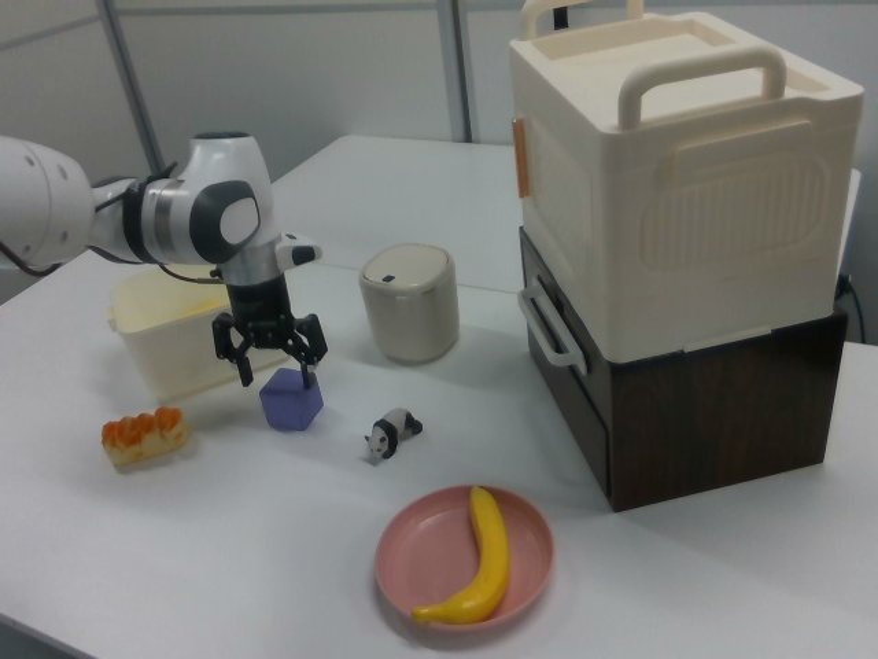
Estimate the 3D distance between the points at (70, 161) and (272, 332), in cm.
40.0
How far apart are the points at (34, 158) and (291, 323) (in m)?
0.44
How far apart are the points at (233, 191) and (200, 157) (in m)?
0.06
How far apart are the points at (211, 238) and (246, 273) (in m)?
0.12
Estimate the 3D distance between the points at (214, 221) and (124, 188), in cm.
12.1
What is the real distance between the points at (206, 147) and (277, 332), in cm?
25.8
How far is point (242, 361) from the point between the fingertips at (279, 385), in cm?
5.9
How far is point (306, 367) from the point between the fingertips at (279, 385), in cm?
6.1
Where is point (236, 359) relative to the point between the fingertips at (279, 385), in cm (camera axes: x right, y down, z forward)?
-5.4, -3.6, -2.0
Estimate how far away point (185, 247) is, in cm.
90.6
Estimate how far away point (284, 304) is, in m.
1.07
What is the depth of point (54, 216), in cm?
68.5
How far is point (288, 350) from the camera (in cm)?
108.8
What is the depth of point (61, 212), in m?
0.69
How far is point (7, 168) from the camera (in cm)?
65.1
